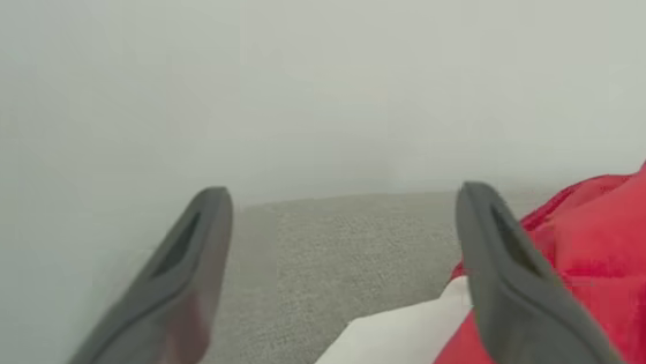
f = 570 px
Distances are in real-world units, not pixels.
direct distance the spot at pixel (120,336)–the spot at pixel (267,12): 0.314 m.
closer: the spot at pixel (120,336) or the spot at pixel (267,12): The spot at pixel (120,336).
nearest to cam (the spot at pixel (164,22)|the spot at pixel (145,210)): The spot at pixel (164,22).
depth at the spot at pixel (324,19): 0.373 m.
